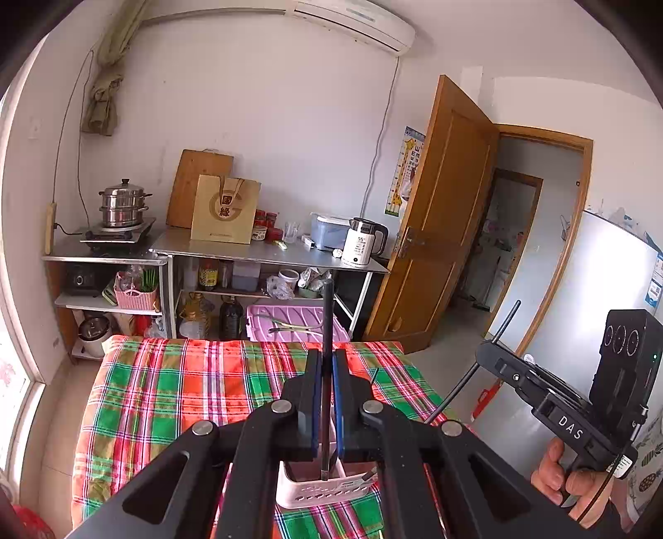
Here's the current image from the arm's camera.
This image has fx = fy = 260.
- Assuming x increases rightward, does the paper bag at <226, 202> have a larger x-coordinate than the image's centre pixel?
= no
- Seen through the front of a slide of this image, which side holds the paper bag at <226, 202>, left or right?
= left
